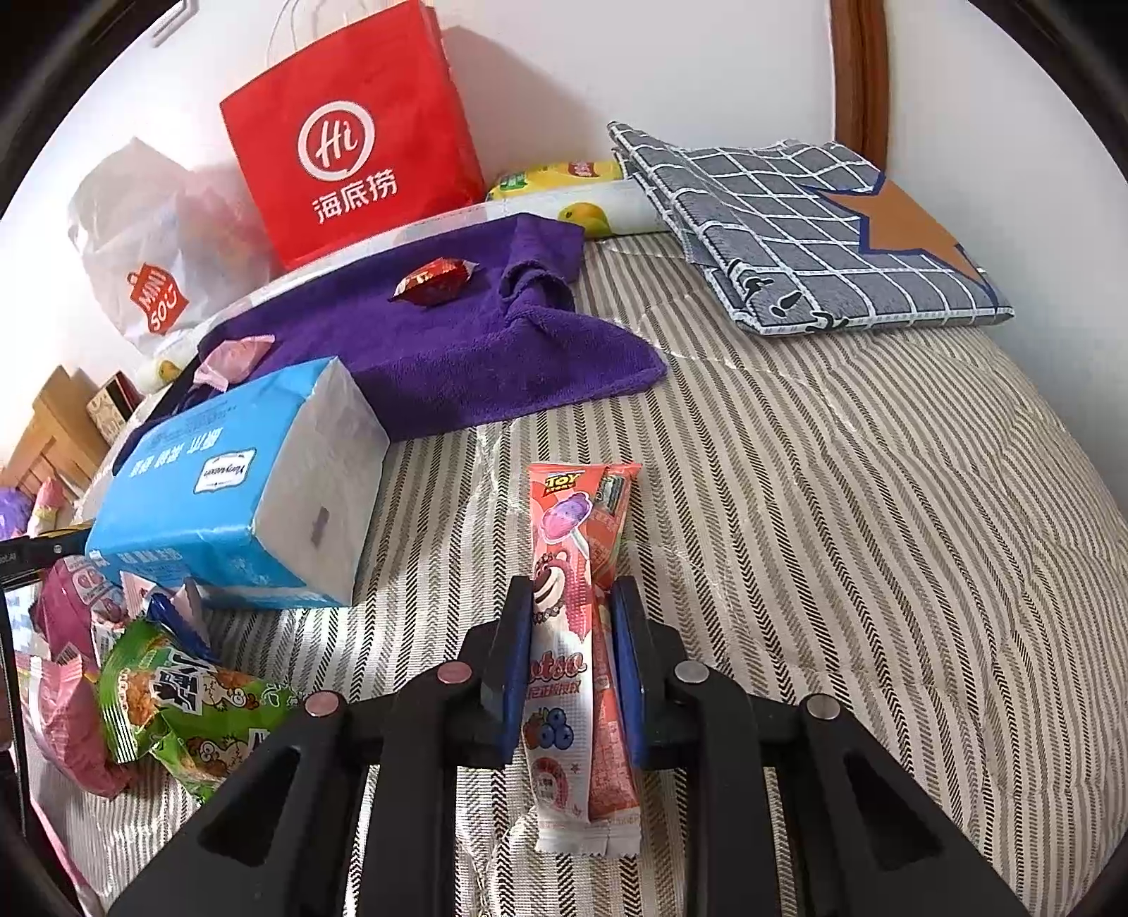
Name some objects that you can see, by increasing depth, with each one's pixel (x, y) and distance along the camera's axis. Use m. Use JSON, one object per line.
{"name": "pink snack bag", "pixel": [581, 777], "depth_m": 0.078}
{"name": "blue tissue pack", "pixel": [262, 492], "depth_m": 0.100}
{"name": "purple towel", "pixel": [514, 343], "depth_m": 0.166}
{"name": "gray checkered folded cloth", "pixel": [790, 237], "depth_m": 0.227}
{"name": "small red snack packet", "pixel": [440, 281], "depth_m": 0.255}
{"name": "pink tissue", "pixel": [231, 362], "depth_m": 0.264}
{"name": "yellow snack package", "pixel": [557, 175], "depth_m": 0.353}

